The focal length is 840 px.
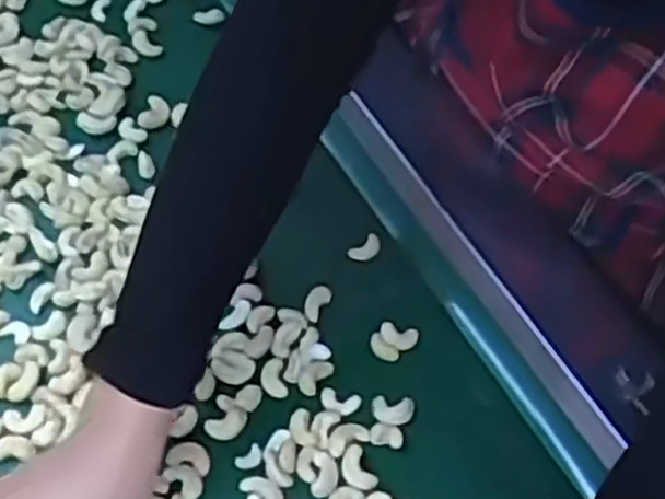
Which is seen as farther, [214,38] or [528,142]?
[214,38]

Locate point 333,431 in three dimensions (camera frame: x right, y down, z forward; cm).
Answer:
(0.0, 10.6, 49.0)

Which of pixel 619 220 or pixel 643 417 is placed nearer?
pixel 643 417

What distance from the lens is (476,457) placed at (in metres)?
0.488

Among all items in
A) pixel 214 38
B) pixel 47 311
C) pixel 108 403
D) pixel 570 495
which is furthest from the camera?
pixel 214 38

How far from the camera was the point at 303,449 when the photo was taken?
48.4 cm

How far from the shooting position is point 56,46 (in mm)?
617

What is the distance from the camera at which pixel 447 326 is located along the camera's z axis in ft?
1.745

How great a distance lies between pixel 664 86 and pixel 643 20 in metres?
0.035

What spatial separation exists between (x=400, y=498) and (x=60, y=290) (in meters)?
0.242

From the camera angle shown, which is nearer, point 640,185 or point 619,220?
point 640,185

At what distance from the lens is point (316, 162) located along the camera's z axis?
555 millimetres

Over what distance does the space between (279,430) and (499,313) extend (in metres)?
0.160

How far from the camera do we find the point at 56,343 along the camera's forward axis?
1.674 ft

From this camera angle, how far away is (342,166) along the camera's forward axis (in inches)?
22.08

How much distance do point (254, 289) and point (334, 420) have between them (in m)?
0.098

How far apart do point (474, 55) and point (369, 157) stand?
9.6 centimetres

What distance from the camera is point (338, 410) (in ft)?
1.633

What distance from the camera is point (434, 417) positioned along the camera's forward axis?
1.646 ft

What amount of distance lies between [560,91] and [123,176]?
28.7 centimetres

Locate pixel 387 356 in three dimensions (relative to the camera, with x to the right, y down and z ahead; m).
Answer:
(0.034, 0.066, 0.522)

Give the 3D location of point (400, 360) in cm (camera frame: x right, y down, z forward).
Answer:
(4.2, 6.9, 52.1)

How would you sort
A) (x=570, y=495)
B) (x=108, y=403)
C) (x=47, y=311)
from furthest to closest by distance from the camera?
(x=47, y=311)
(x=570, y=495)
(x=108, y=403)
